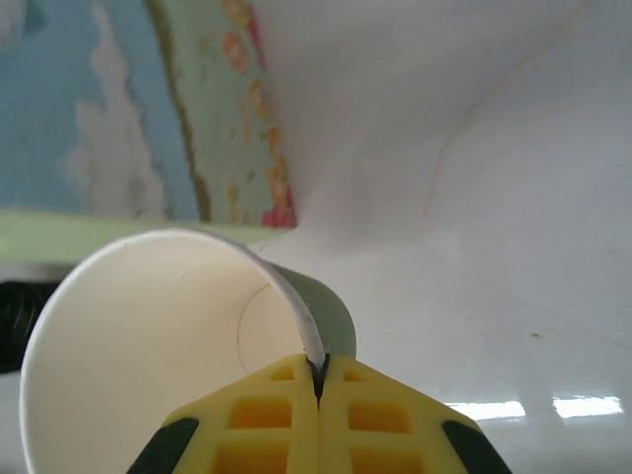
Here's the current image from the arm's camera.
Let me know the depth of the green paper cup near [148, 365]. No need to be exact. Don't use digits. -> fourteen centimetres
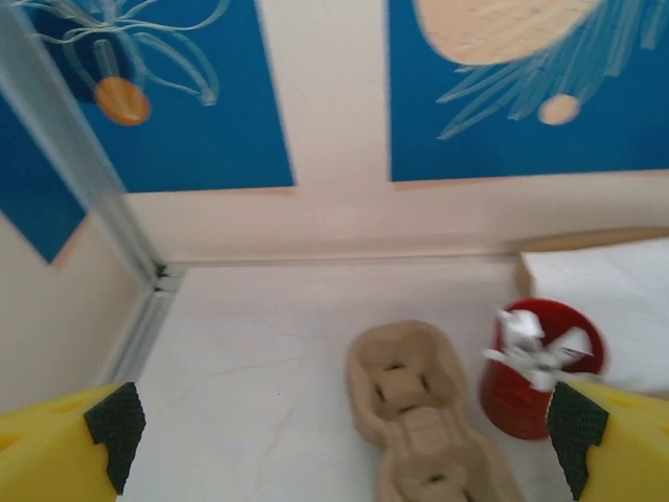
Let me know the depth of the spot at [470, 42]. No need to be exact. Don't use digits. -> forty-one centimetres
